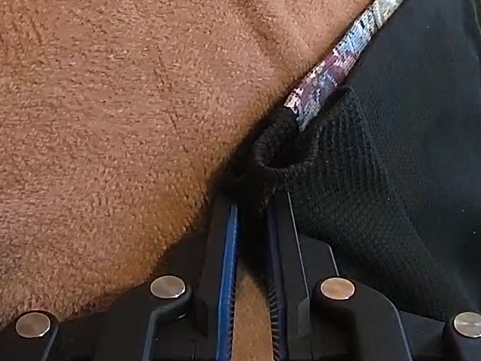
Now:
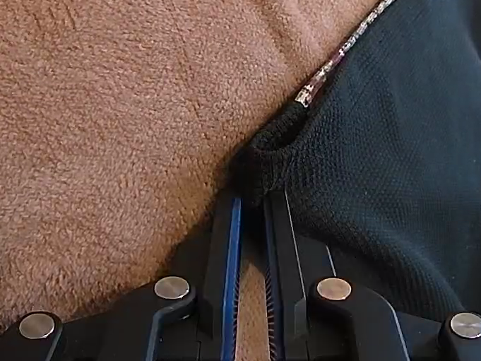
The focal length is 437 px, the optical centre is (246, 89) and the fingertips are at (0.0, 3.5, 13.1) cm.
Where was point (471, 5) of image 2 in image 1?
[467, 1]
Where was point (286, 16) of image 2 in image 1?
[272, 18]
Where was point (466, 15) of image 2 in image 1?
[462, 12]
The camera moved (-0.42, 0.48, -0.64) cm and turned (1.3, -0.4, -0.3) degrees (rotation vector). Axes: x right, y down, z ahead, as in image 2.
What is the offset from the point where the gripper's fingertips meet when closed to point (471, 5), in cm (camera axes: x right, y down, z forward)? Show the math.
In image 1: (467, 1)
Lens distortion: too large to triangulate
Estimated depth ≈ 27.2 cm
Right of the camera ≈ 15.7 cm
Down from the camera ≈ -5.9 cm
From the fingertips = (right, down, depth) - fingertips = (15.7, -5.9, 27.2) - (0.0, 3.5, 13.1) = (15.7, -9.4, 14.1) cm
Between the fingers? no
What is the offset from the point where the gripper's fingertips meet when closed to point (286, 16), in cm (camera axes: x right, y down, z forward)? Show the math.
In image 1: (272, 18)
Lens distortion: small
Corrected for the turn = (272, 18) rotated by (-1.3, 0.4, 0.3) degrees = (275, 28)
Parallax in y = 28 - 16 = 12 px
Pixels from centre = 28 - 89 = -61 px
Depth = (focal length × move down - pixels from centre × move ahead) / parallax = (437 × 0.48 - (-61) × (-0.64)) / 12 = (209.76 - 39.04) / 12 = 170.72 / 12 = 14.2 cm
Right of the camera = (x - centre x) × depth / focal length = (286 - 246) × 14.2 / 437 = 1.3 cm
Down from the camera = (y - centre y) × depth / focal length = (16 - 89) × 14.2 / 437 = -2.4 cm
From the fingertips = (right, down, depth) - fingertips = (1.3, -2.4, 14.2) - (0.0, 3.5, 13.1) = (1.3, -5.9, 1.1) cm
Between the fingers? no
